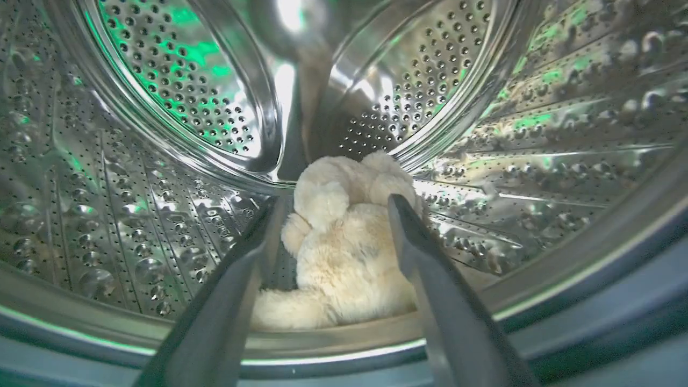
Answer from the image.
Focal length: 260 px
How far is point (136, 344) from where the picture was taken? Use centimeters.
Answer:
13.9cm.
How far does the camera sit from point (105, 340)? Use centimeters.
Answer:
13.2cm.
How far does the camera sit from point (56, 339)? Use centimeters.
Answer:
11.9cm.
